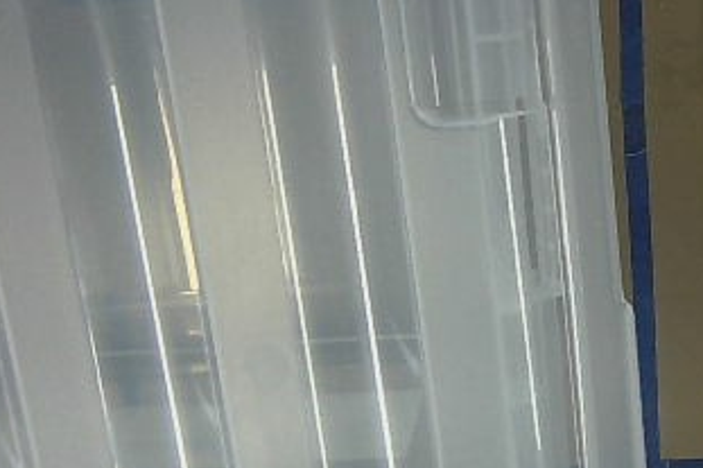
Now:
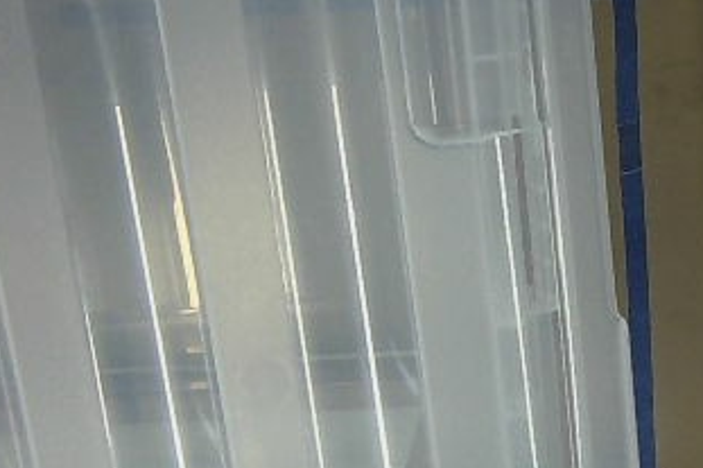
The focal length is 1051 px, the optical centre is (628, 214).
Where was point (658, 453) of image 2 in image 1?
[662, 436]
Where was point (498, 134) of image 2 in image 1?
[502, 116]
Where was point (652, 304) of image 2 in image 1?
[656, 287]
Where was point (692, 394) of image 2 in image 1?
[696, 378]
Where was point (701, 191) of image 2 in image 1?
out of view
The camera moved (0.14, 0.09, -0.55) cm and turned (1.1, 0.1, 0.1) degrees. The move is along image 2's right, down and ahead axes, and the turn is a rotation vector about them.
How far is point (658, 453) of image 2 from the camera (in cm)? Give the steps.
Same point in image 1: (662, 436)
Lens distortion: small
With the camera's turn undone = (662, 436) rotated by (-1.1, -0.1, -0.1) degrees = (661, 457)
Parallax in y = 457 - 453 = 4 px, too small to triangulate
Depth ~ 51.0 cm
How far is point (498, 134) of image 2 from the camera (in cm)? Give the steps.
Same point in image 1: (502, 116)
Lens distortion: small
With the camera's turn undone = (502, 116) rotated by (-1.1, -0.1, -0.1) degrees = (500, 137)
Parallax in y = 137 - 134 = 3 px, too small to triangulate
Depth ~ 31.7 cm
